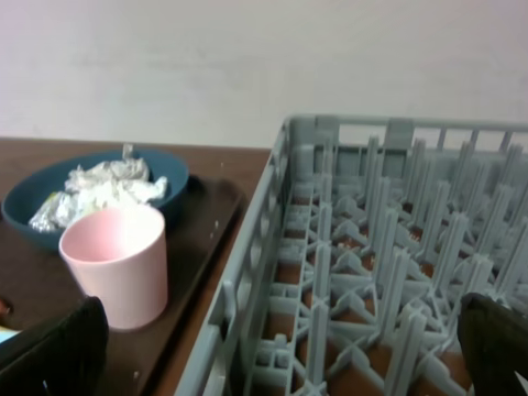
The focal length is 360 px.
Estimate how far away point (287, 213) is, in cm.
41.3
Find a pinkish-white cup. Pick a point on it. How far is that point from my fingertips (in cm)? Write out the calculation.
Where the fingertips would meet: at (274, 327), depth: about 9.5 cm
Pinkish-white cup: at (113, 242), depth: about 30.5 cm
Ahead = object depth - fingertip depth = 30.5 - 9.5 = 21.0 cm
Right of the fingertips: about -13.8 cm
Down from the fingertips: about 0.5 cm
Total distance = sqrt(ahead^2 + right^2 + down^2) = sqrt(21.0^2 + (-13.8)^2 + 0.5^2) = 25.1 cm
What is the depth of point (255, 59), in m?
0.556
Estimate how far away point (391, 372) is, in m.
0.225
